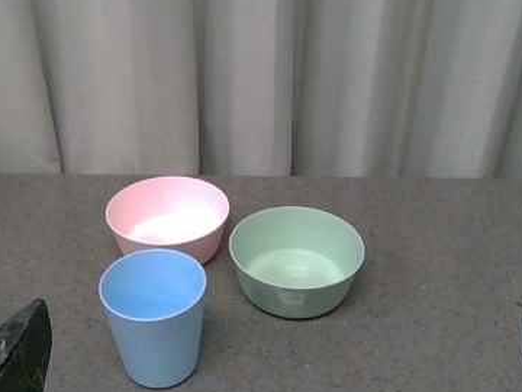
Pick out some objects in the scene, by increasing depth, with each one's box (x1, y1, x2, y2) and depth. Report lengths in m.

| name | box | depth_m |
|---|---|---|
| green bowl | [229, 206, 365, 319] | 0.556 |
| pink bowl | [106, 176, 229, 263] | 0.613 |

